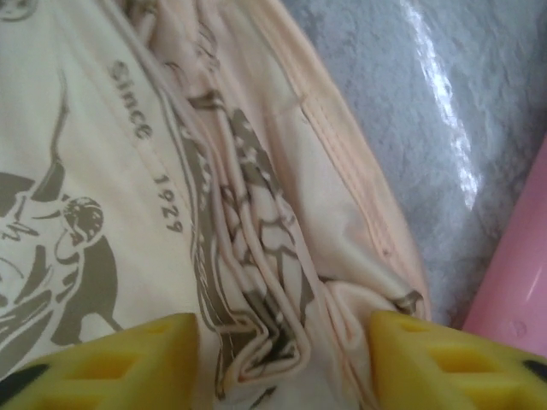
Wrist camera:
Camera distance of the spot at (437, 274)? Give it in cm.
11.4 centimeters.
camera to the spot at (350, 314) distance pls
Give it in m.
Maybe 0.100 meters.
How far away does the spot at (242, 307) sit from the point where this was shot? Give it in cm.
Roughly 9.8 centimeters from the viewpoint.
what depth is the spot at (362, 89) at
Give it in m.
The camera is 0.118 meters from the spot at (362, 89).
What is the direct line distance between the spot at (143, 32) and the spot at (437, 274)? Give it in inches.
5.1 inches or so.
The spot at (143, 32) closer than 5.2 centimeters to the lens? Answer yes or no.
no
